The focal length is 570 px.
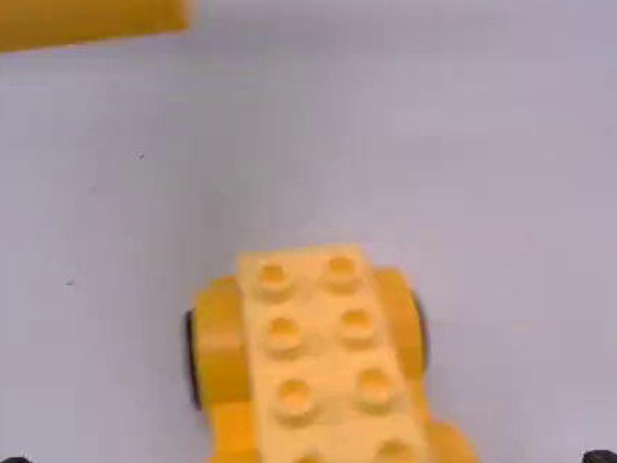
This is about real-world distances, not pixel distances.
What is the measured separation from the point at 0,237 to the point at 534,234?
0.193 m

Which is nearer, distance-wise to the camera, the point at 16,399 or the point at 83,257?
the point at 16,399

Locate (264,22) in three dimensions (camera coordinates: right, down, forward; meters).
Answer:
(-0.025, -0.120, 0.336)

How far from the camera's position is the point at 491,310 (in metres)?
0.180

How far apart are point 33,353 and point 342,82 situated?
0.192 metres

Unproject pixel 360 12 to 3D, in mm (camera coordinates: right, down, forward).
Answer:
(31, -131, 349)

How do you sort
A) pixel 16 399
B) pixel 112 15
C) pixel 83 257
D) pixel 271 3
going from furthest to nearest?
pixel 271 3 → pixel 83 257 → pixel 16 399 → pixel 112 15

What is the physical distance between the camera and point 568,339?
0.566 feet

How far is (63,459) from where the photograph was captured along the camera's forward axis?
14.0cm

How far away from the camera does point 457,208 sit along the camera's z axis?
217 millimetres

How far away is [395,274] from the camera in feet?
0.477

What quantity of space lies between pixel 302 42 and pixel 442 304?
0.628ft

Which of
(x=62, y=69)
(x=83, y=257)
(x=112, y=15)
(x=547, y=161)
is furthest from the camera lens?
(x=62, y=69)

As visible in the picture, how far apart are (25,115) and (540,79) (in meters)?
0.251

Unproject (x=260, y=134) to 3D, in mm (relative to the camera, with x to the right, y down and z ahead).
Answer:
(-21, -42, 252)

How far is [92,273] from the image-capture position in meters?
0.189

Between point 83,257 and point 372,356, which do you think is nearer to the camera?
point 372,356

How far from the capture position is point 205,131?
0.827ft

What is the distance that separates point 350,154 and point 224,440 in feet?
0.481

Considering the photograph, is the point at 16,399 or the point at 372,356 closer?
the point at 372,356

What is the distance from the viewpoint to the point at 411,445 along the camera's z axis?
0.104 m

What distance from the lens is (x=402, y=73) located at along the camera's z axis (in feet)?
0.964

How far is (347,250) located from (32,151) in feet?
0.534
